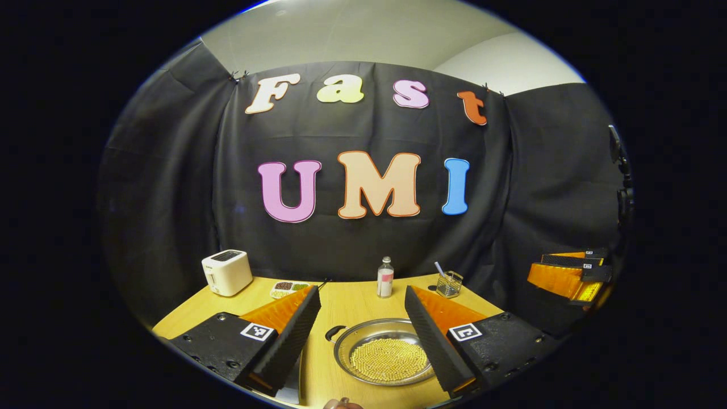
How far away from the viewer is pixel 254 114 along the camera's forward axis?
71.8 cm

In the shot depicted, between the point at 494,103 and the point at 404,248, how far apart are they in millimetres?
1131

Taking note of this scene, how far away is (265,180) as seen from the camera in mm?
733

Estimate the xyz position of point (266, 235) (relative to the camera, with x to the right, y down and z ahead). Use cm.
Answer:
(-45.7, 14.7, 75.6)

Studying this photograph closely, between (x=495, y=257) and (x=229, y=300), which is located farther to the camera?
(x=495, y=257)

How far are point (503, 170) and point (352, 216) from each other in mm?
827

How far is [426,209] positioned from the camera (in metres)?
0.760

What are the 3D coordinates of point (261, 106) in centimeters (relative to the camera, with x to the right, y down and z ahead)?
(-54.9, -61.8, 71.8)

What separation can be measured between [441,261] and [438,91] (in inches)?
40.45

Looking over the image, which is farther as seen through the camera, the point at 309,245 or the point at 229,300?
the point at 309,245

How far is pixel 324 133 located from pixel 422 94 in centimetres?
58.0

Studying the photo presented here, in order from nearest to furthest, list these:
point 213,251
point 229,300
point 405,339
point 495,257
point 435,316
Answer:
1. point 435,316
2. point 405,339
3. point 229,300
4. point 213,251
5. point 495,257

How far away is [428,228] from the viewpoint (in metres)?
0.769

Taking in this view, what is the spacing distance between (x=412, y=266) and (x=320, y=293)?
0.440 metres

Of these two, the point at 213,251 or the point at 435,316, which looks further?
the point at 213,251

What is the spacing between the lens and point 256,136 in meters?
0.724

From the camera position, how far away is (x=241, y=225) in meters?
0.743

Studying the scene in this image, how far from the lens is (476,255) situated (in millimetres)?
795

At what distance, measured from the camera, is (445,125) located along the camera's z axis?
0.741 meters

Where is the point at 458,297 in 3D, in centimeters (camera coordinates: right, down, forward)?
(35.8, 38.6, 53.8)

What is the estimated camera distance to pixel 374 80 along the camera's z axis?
28.72 inches

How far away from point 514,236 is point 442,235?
1.355 ft

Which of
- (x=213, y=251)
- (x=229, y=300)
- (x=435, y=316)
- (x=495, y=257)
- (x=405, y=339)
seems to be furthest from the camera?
(x=495, y=257)
